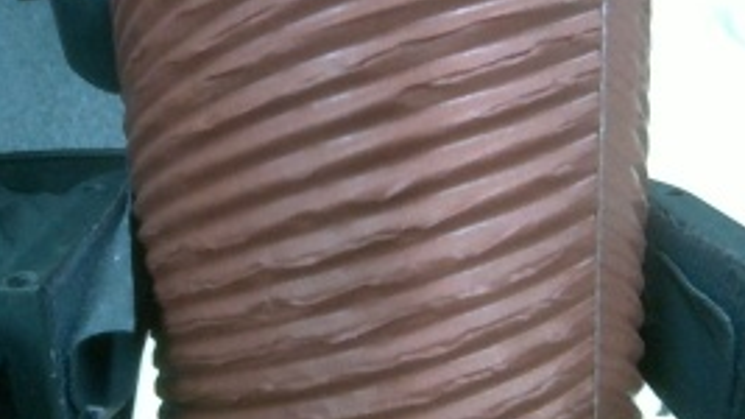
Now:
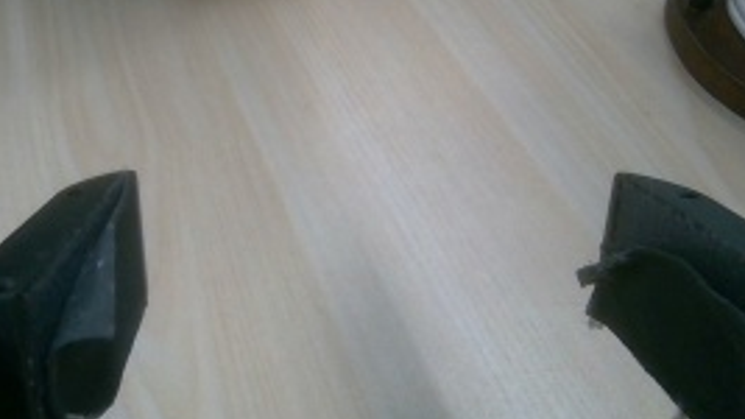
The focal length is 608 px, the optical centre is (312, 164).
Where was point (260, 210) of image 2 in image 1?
hidden
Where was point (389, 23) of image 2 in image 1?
hidden
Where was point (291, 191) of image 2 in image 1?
hidden
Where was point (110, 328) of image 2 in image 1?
on the gripper
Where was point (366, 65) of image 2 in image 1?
hidden
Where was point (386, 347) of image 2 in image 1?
out of view
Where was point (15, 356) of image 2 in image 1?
on the gripper
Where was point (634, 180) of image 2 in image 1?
on the gripper
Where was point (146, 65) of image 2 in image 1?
hidden
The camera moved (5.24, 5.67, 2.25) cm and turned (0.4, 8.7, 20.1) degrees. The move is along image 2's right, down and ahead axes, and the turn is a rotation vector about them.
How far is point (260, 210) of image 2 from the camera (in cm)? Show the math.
Match in image 1: hidden, so can't triangulate
Depth ~ 19.4 cm
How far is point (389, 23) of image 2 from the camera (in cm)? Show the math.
Match in image 1: hidden, so can't triangulate
Depth ~ 23.8 cm
